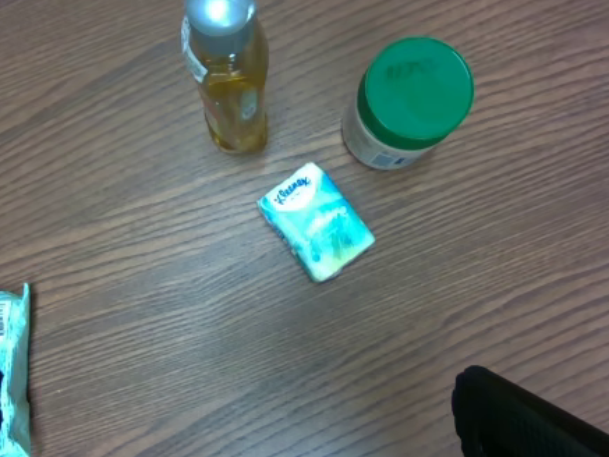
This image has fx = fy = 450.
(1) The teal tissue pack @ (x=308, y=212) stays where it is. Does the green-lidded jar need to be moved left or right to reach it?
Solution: left
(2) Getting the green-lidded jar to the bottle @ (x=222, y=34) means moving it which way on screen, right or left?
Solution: left
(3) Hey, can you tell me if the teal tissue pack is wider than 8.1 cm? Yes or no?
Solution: no
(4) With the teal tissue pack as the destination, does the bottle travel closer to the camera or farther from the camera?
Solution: farther
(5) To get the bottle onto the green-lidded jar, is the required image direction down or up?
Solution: down
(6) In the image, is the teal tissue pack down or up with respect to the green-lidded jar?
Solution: down
